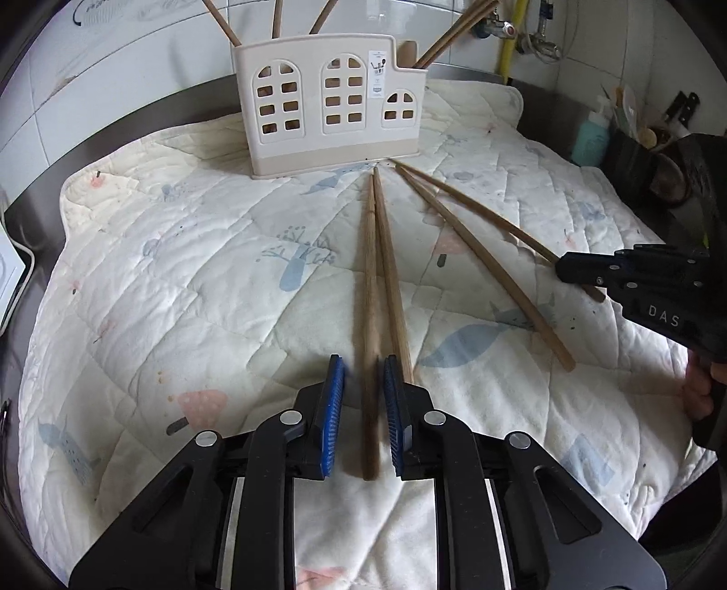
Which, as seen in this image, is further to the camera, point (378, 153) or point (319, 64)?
point (378, 153)

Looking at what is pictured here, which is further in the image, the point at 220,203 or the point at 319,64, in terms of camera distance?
the point at 220,203

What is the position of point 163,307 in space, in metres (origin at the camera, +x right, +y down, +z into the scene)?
(-0.130, 0.009, 0.146)

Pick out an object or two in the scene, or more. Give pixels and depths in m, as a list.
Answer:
- quilt (159, 282): 0.161 m

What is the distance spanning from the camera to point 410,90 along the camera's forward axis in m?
0.233

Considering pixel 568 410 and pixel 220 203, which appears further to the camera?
pixel 220 203

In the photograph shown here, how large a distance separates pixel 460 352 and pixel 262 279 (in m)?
0.120

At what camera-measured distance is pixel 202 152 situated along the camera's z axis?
0.277 m

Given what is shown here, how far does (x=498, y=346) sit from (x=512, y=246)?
0.092 m

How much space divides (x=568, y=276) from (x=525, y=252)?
1.55 inches

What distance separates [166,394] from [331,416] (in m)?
0.096

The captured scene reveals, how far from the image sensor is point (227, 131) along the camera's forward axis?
0.874 ft

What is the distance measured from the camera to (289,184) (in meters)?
0.243

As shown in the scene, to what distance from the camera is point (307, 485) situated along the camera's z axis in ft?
0.299

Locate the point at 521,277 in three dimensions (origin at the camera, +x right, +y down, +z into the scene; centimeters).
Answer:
(10.4, -1.1, 16.7)

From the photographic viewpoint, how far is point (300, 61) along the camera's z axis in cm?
17.6

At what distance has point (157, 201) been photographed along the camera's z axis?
240 millimetres

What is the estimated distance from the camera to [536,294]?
15.7 centimetres
